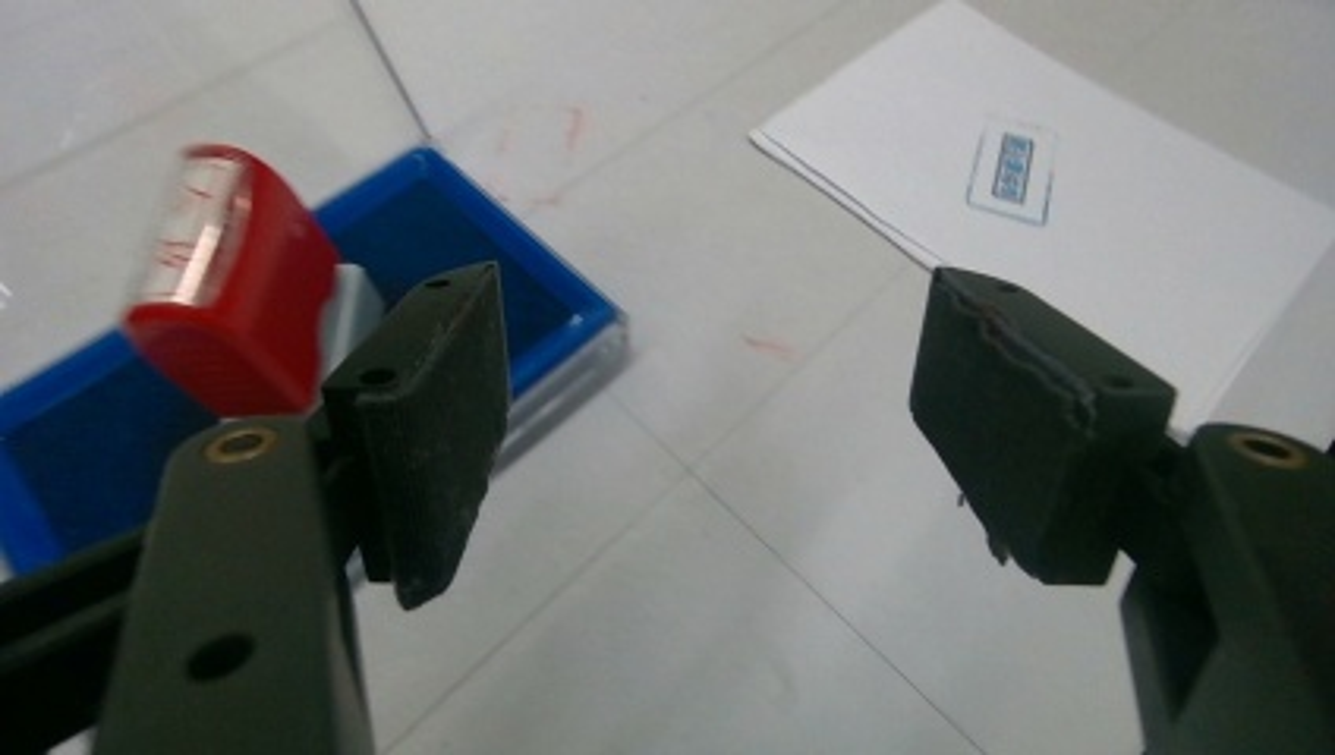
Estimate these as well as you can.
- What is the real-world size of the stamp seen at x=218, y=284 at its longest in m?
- 0.048 m
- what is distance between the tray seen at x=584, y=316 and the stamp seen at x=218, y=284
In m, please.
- 0.077 m
